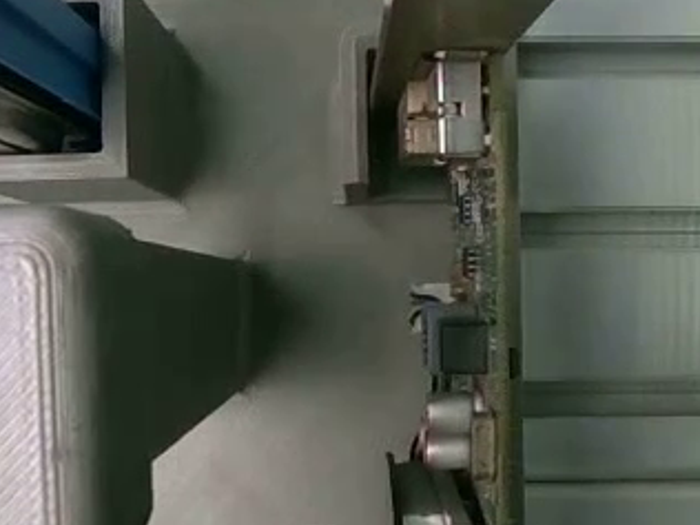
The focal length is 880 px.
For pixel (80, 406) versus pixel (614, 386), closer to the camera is pixel (80, 406).
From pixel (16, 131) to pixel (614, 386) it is 6 inches.
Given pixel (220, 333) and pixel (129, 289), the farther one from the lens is pixel (220, 333).
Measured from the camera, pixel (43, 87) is 6 inches away.
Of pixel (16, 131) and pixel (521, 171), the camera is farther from pixel (521, 171).
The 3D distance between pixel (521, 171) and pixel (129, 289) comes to 6 inches.
